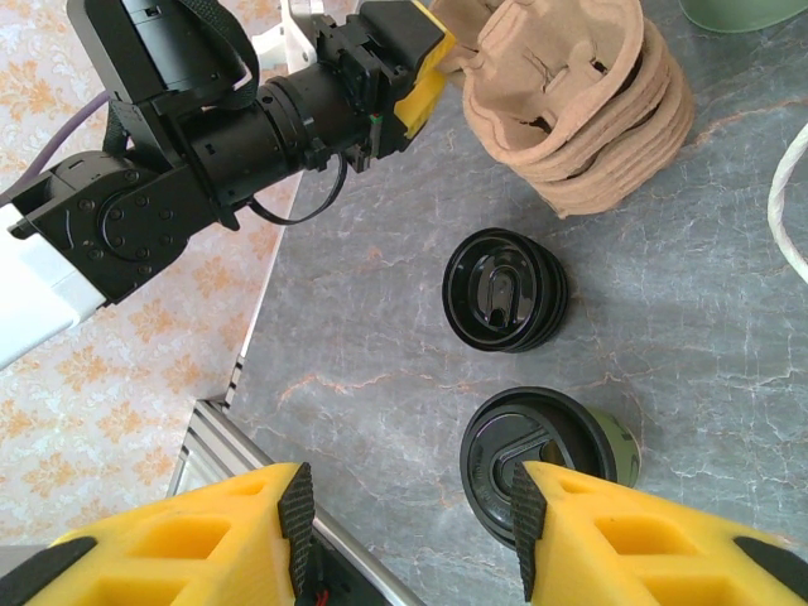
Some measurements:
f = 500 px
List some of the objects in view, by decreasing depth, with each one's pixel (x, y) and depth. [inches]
1. black plastic lid: [503, 291], 14.6 in
2. cardboard cup holder: [585, 101], 10.2 in
3. black plastic lid: [539, 424], 10.1 in

